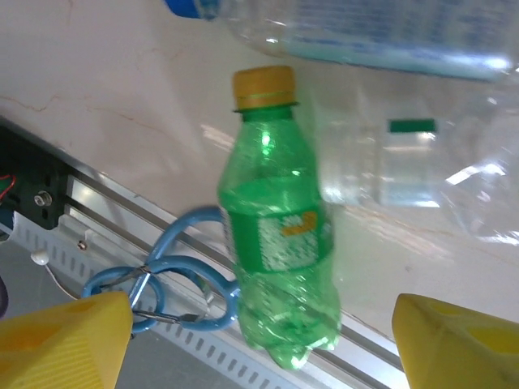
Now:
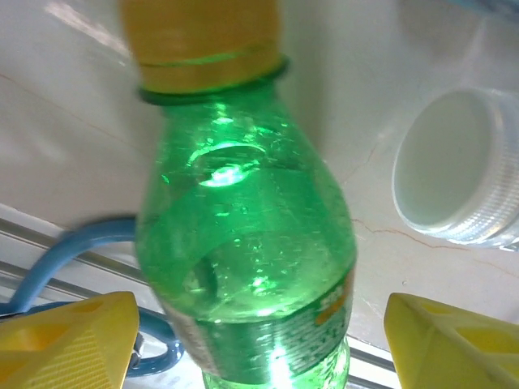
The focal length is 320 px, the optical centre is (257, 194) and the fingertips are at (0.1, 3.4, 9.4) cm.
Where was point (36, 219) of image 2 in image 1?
[163, 211]
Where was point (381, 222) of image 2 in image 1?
[367, 207]
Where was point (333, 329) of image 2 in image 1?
[296, 249]
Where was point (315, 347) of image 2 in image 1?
[282, 254]
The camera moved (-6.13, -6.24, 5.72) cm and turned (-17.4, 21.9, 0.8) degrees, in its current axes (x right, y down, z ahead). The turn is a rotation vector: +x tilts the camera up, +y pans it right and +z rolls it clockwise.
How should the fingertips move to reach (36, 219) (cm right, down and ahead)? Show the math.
In image 1: (163, 211)
Lens distortion: small
Corrected for the turn = (163, 211) rotated by (17.4, -21.9, -0.8) degrees = (-3, 106)
Parallax in y = 106 − 219 = -113 px
Pixels from centre = 106 − 194 = -88 px
Depth = (focal length × move down − pixels from centre × move ahead) / parallax = (320 × (-6.24) − (-88) × 5.72) / (-113) = (-1996.8 − (-503.36)) / (-113) = -1493.44 / (-113) = 13.2 cm
Right of the camera = (x − centre x) × depth / focal length = (36 − 257) × 13.2 / 320 = -9.1 cm
Down from the camera = (y − centre y) × depth / focal length = (219 − 194) × 13.2 / 320 = 1.0 cm
Offset = (right, down, depth) − fingertips = (-9.1, 1.0, 13.2) − (0.1, 3.4, 9.4) = (-9.2, -2.4, 3.8) cm
Between the fingers? no
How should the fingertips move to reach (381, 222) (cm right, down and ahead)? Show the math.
In image 1: (367, 207)
Lens distortion: small
Corrected for the turn = (367, 207) rotated by (17.4, -21.9, -0.8) degrees = (241, 108)
Parallax in x = 241 − 381 = -140 px
Pixels from centre = 241 − 257 = -16 px
Depth = (focal length × move right − pixels from centre × move ahead) / parallax = (320 × (-6.13) − (-16) × 5.72) / (-140) = (-1961.6 − (-91.52)) / (-140) = -1870.08 / (-140) = 13.4 cm
Right of the camera = (x − centre x) × depth / focal length = (381 − 257) × 13.4 / 320 = 5.2 cm
Down from the camera = (y − centre y) × depth / focal length = (222 − 194) × 13.4 / 320 = 1.2 cm
Offset = (right, down, depth) − fingertips = (5.2, 1.2, 13.4) − (0.1, 3.4, 9.4) = (5.1, -2.2, 4.0) cm
Between the fingers? no
